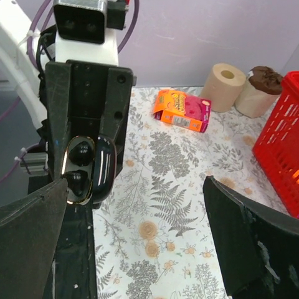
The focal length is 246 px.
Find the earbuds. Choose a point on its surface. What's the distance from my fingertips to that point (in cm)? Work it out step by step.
Where the fingertips would meet: at (135, 183), depth ≈ 14.9 cm
Earbuds: at (80, 150), depth ≈ 18.4 cm
Forward = object depth − fingertip depth = 18.4 − 14.9 = 3.5 cm
Right of the fingertips ≈ -4.2 cm
Down from the fingertips ≈ -2.0 cm
Distance = √(forward² + right² + down²) = √(3.5² + (-4.2)² + (-2.0)²) = 5.8 cm
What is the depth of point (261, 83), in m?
0.690
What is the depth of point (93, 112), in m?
0.238
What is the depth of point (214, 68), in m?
0.722
